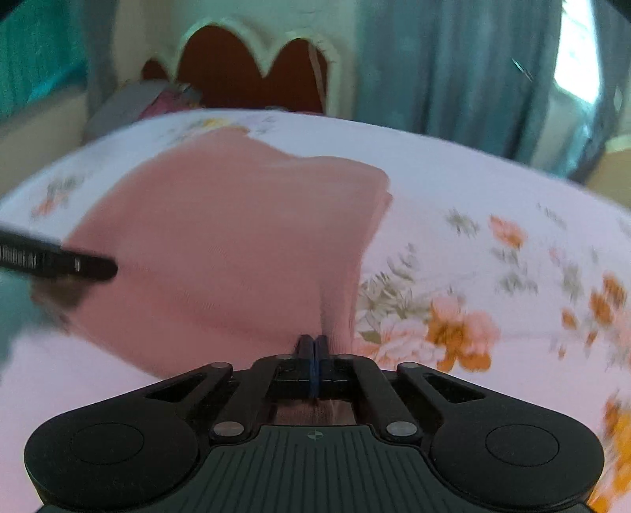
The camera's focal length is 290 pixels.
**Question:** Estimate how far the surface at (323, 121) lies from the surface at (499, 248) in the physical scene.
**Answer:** 382 mm.

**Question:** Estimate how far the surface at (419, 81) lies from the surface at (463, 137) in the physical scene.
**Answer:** 320 mm.

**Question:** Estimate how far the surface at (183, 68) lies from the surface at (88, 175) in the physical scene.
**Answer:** 1517 mm.

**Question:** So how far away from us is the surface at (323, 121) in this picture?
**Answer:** 477 mm.

